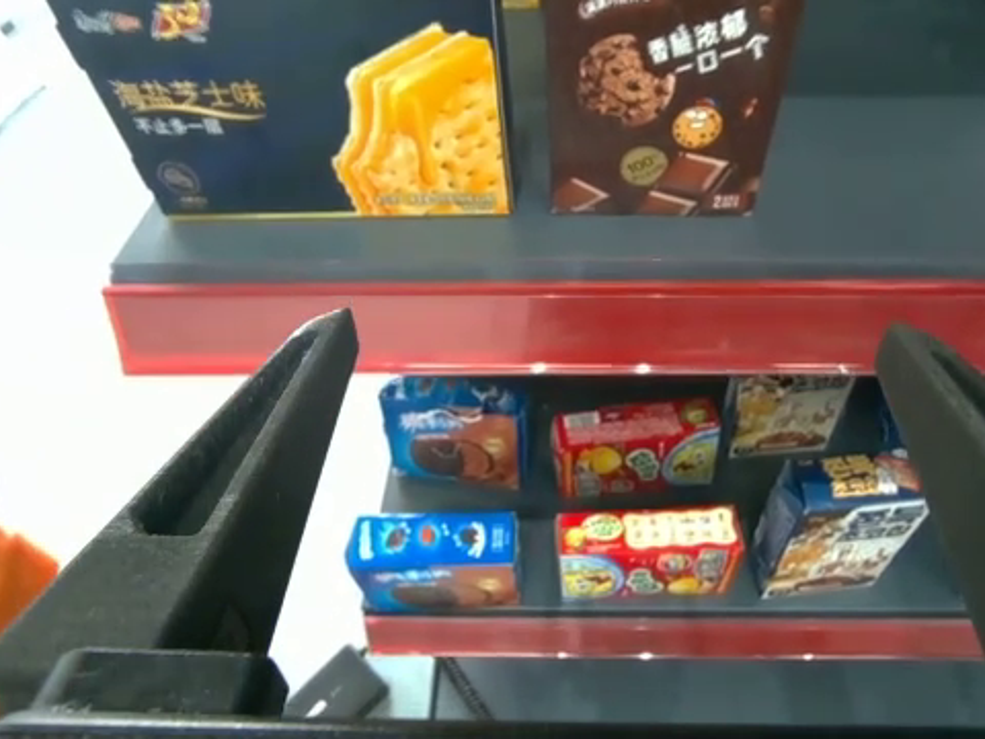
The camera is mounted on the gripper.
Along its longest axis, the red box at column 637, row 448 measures 152 mm.
